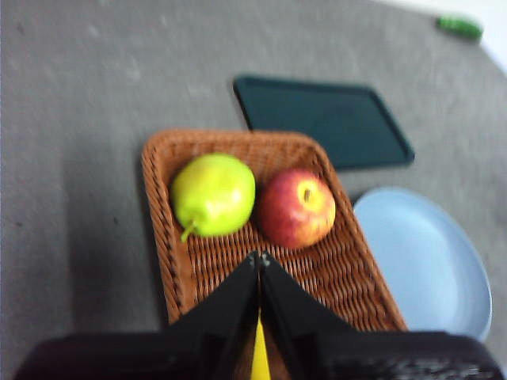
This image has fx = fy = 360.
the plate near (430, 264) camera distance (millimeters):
458
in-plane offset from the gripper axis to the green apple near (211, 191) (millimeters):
left 39, then down 32
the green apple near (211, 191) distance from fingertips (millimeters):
166
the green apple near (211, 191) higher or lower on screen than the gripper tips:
higher
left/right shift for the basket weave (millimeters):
right 75
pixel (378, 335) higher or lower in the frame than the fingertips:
lower
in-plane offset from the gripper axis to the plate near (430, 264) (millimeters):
right 216, then down 177
